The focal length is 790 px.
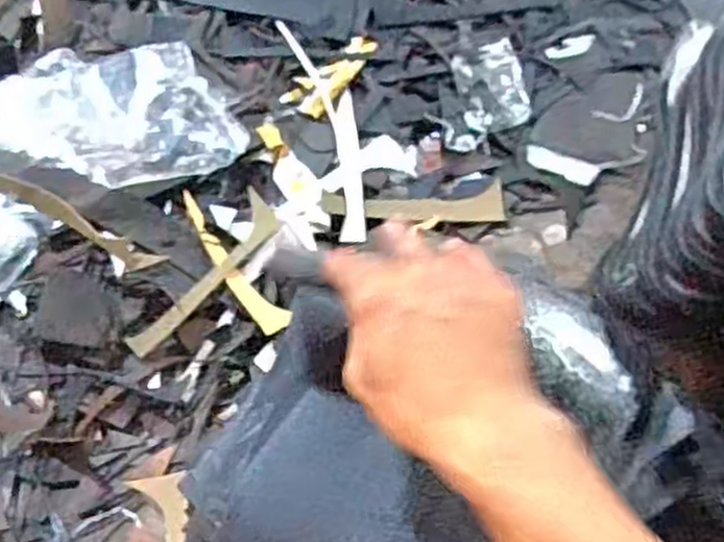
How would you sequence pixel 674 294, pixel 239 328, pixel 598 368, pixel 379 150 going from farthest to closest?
pixel 379 150 > pixel 239 328 > pixel 674 294 > pixel 598 368

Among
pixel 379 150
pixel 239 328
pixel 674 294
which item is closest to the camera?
pixel 674 294

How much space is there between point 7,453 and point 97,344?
0.388 feet

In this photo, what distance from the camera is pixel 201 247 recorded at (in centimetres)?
69.4

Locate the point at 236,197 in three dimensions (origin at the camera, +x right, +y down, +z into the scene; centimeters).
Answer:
(-11.8, -6.7, 73.2)

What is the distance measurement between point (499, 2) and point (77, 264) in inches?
18.73

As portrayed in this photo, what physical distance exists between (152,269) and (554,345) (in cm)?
35.5

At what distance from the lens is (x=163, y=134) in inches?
29.03

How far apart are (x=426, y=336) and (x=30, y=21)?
1.996 feet

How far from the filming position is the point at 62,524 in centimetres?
59.4

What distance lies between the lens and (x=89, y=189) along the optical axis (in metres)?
0.706

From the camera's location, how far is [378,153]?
76.3cm

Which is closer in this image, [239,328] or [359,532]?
[359,532]

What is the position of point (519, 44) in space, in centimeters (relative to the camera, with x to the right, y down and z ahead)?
(14.5, -21.3, 81.0)

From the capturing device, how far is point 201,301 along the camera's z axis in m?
0.677

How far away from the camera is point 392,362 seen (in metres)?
0.365

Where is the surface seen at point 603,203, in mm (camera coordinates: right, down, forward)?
(208, -56, 738)

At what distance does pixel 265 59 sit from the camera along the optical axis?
0.782 metres

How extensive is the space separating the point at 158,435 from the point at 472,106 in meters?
0.423

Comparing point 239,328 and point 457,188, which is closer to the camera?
point 239,328

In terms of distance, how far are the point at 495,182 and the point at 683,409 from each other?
0.304 metres

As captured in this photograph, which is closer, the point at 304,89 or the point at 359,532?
the point at 359,532

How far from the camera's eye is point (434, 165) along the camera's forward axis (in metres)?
0.773
